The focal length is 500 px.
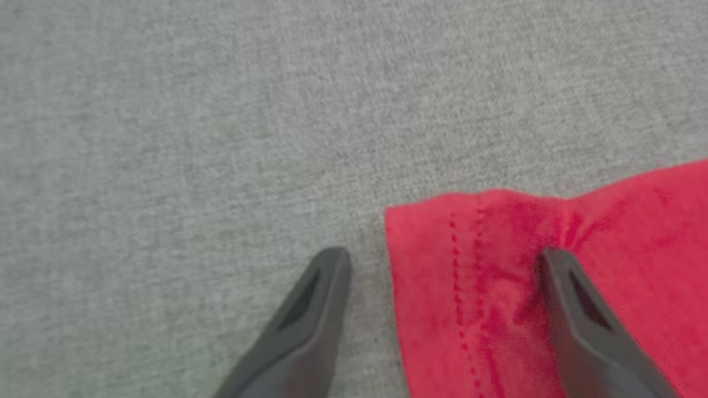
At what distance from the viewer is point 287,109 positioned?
5.18 inches

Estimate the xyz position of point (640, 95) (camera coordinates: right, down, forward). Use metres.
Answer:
(0.071, -0.027, 0.116)

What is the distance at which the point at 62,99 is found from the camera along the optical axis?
145 millimetres

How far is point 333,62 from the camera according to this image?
0.447 ft

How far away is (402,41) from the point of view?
0.136m

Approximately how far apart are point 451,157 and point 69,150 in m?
0.093

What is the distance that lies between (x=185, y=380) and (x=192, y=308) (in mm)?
15

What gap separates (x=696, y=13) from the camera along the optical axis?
125 millimetres

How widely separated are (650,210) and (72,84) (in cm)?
14.8

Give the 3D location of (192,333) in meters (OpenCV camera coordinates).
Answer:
(-0.033, 0.028, 0.110)

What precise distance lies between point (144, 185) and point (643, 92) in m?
0.124

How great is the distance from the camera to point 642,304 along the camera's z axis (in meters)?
0.093

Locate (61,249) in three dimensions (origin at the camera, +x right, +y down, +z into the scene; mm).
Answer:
(-64, 12, 125)

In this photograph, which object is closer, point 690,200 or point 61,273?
point 690,200

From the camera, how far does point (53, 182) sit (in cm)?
13.3

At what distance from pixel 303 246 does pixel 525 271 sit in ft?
0.160

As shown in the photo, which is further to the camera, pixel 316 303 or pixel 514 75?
pixel 514 75

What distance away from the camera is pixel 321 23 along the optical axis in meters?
0.143

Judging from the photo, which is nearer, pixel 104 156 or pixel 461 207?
pixel 461 207

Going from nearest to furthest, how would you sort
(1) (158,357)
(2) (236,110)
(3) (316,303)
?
(3) (316,303), (1) (158,357), (2) (236,110)

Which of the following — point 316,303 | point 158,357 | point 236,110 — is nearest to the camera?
point 316,303

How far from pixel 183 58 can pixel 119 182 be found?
0.124 ft

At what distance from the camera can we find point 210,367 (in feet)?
0.349
